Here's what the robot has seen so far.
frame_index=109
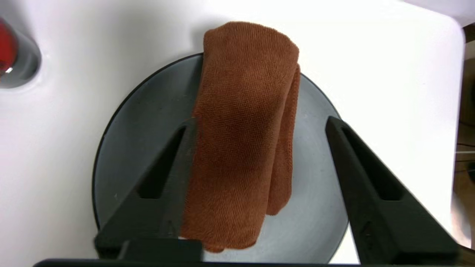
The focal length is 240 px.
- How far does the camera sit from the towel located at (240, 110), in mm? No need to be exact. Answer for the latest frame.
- 179mm
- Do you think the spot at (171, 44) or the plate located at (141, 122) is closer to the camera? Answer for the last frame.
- the plate located at (141, 122)
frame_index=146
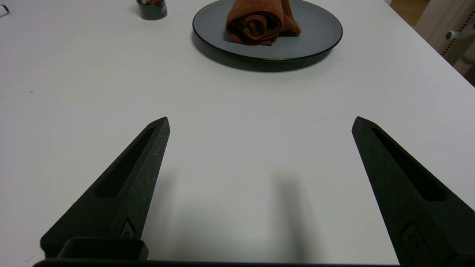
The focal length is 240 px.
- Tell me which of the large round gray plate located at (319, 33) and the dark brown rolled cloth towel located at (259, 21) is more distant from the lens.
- the large round gray plate
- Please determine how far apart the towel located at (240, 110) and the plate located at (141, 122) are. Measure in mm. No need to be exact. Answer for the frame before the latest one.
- 89mm
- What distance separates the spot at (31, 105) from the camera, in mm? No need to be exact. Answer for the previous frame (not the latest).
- 204mm
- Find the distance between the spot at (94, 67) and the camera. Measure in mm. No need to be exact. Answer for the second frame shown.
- 307mm
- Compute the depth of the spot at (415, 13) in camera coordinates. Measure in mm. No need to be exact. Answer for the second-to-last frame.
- 308mm
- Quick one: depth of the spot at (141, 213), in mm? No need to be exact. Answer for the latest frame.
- 90mm
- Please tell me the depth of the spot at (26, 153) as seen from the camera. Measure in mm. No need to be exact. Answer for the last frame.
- 205mm
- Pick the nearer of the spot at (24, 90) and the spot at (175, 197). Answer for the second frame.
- the spot at (175, 197)
